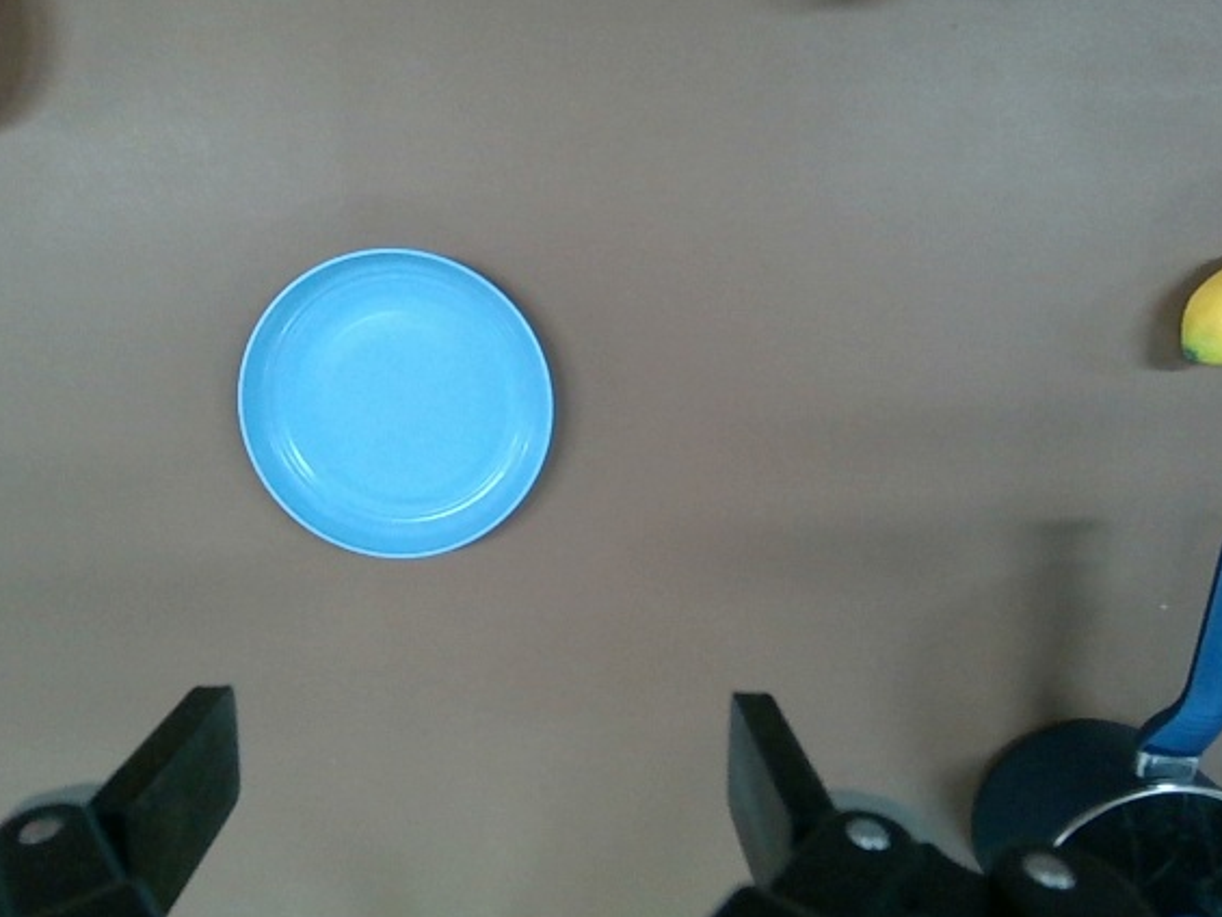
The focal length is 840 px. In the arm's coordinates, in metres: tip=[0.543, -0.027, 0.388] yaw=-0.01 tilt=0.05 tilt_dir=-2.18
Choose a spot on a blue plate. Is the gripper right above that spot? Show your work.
Blue plate: pixel (394, 381)
Where the gripper would land: (540, 407)
Error right in the picture ≈ -0.095 m
Error up in the picture ≈ 0.016 m
Picture right, in the arm's axes = (cos(yaw), sin(yaw)) = (cos(-0.01), sin(-0.01)) = (1.000, -0.010)
Picture up, in the arm's axes = (-sin(yaw), cos(yaw)) = (0.010, 1.000)
Move = error right * picture right + error up * picture up = -0.095 * (1.000, -0.010) + 0.016 * (0.010, 1.000) = (-0.095, 0.017) m
New position = tip + move = (0.543, -0.027) + (-0.095, 0.017) = (0.448, -0.010) m
Distance to move = sqrt((-0.095)^2 + 0.017^2) = 0.097 m
Lined up (within 0.02 m)? 0.097 >= 0.02, so no
